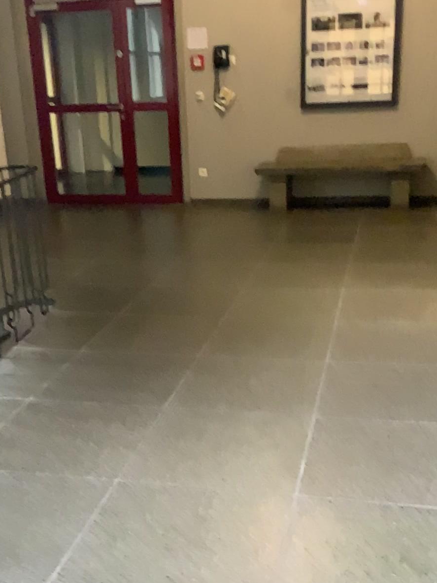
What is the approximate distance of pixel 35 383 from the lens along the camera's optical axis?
3864 millimetres

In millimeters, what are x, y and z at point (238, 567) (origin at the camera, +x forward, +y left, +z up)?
(2393, -63, -859)

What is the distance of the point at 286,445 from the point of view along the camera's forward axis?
3155 mm

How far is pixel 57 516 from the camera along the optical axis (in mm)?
2713

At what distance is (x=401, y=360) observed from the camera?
3.97m

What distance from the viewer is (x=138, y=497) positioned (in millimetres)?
2819

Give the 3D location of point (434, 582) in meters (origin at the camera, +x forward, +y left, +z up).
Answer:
(2.28, -0.64, -0.86)

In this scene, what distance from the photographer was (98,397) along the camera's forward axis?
3672 mm

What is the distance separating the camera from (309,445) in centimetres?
314

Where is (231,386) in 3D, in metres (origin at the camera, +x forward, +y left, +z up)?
(3.74, -0.06, -0.46)

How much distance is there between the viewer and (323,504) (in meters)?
2.72

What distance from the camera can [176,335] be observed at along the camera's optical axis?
4.45m
